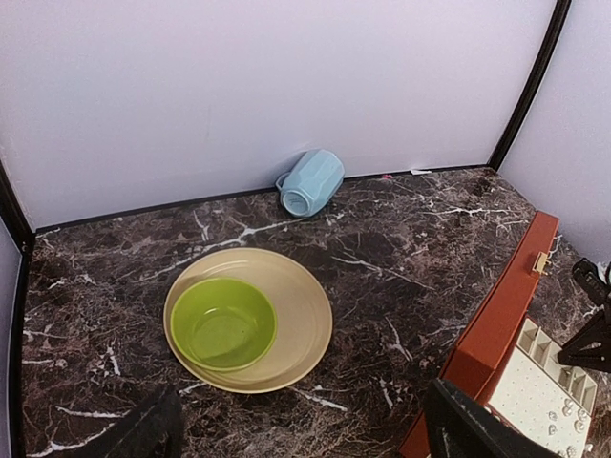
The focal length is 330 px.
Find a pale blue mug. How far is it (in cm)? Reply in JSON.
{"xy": [310, 181], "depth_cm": 50.2}
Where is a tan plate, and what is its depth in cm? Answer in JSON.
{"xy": [301, 324], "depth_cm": 38.9}
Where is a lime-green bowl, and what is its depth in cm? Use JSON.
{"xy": [222, 322], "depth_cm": 36.4}
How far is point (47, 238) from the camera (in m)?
0.422
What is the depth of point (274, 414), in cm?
31.1
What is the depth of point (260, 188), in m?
0.605
